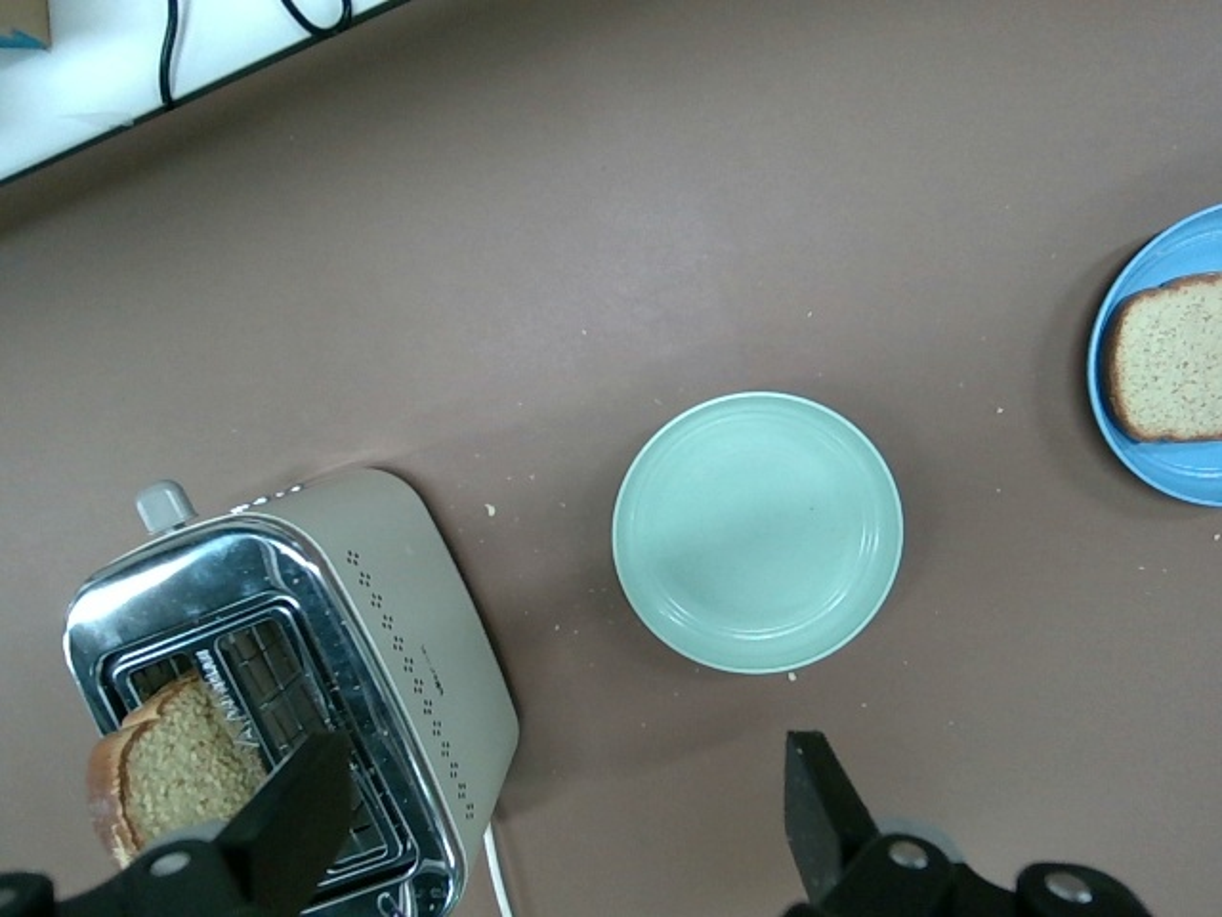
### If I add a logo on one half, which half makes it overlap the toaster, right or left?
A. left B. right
A

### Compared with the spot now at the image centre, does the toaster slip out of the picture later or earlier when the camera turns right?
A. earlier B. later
A

